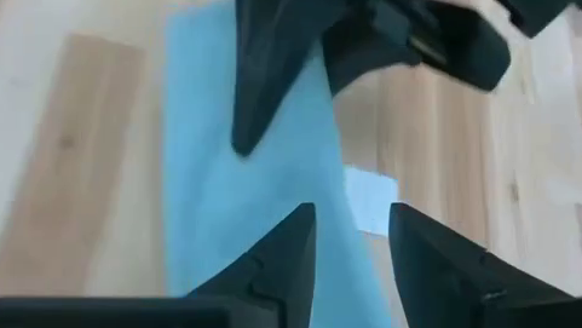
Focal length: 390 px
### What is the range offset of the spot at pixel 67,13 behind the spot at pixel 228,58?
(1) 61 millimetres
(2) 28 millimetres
(2)

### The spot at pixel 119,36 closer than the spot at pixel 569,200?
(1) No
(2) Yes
(2)

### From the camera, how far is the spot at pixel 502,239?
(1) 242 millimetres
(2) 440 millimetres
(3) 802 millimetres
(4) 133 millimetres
(1)

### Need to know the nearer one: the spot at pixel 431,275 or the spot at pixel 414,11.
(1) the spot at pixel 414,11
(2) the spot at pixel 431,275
(2)

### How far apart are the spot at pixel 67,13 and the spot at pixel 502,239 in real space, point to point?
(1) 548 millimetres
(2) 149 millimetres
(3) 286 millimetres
(3)

